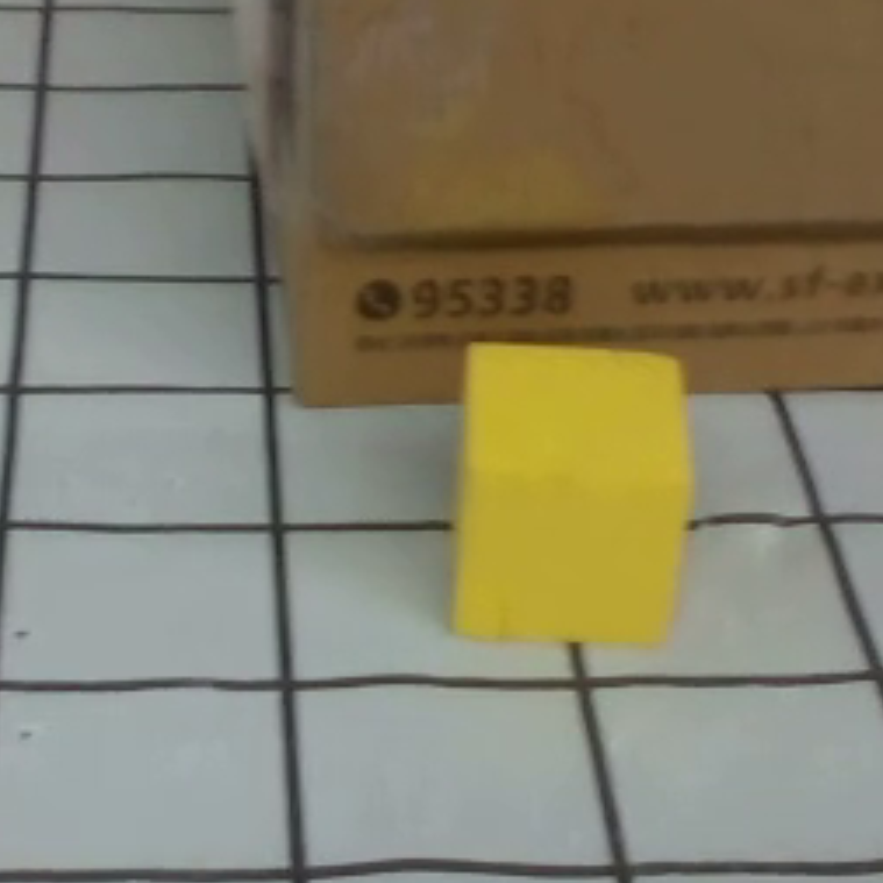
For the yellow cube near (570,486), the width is thirty-seven millimetres.
